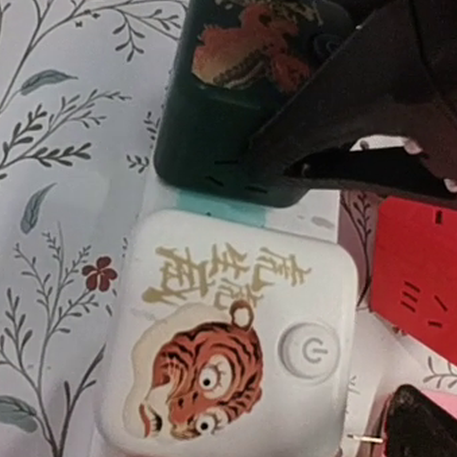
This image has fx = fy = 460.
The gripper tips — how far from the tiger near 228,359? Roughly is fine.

2 centimetres.

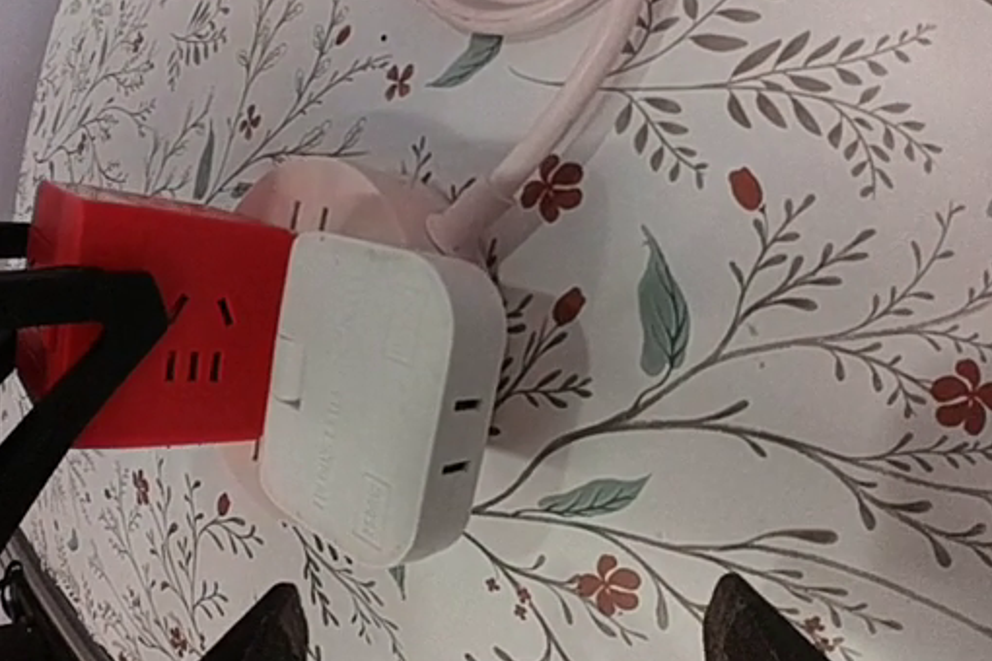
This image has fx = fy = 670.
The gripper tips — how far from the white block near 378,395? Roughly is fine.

5 centimetres.

